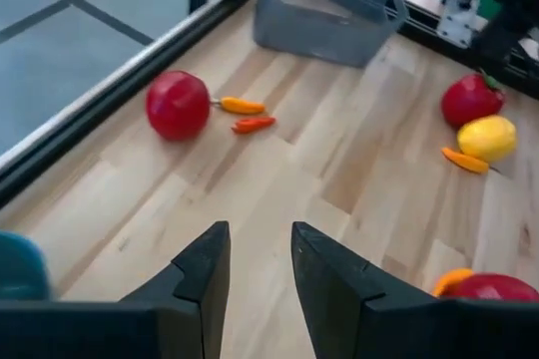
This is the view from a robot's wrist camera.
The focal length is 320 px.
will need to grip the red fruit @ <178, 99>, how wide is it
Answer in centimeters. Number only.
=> 6.3
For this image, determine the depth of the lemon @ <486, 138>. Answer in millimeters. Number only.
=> 378
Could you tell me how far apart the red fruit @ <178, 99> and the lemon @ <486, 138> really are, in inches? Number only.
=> 14.2
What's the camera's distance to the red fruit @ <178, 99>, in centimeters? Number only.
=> 31.0
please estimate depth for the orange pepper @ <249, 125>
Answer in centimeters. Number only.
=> 36.5
